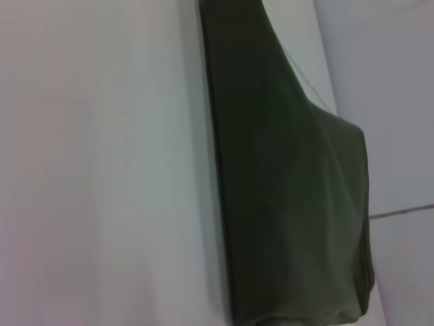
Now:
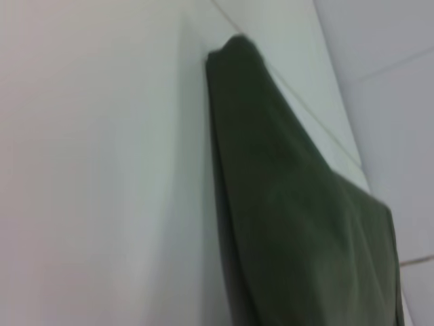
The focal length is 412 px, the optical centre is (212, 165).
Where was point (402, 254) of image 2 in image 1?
[370, 209]
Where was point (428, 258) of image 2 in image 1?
[396, 214]
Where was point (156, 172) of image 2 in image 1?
[99, 86]
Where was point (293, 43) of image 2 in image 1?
out of view
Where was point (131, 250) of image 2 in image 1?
[58, 171]
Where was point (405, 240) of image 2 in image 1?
[375, 196]
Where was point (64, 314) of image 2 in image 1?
out of view
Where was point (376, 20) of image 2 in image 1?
out of view
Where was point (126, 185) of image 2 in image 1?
[55, 95]
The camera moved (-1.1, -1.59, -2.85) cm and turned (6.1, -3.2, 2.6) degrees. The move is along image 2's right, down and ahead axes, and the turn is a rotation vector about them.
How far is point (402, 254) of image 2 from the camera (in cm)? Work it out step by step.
Same point in image 1: (370, 209)
Lens distortion: small
With the camera's turn undone = (370, 209) rotated by (-6.1, 3.2, -2.6) degrees = (403, 248)
Parallax in y = 248 − 254 = -6 px, too small to triangulate
Depth ≈ 74.6 cm
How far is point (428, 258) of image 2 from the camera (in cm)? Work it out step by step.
Same point in image 1: (396, 214)
Lens distortion: small
With the camera's turn undone = (396, 214) rotated by (-6.1, 3.2, -2.6) degrees = (431, 252)
Parallax in y = 252 − 258 = -6 px, too small to triangulate
Depth ≈ 72.4 cm
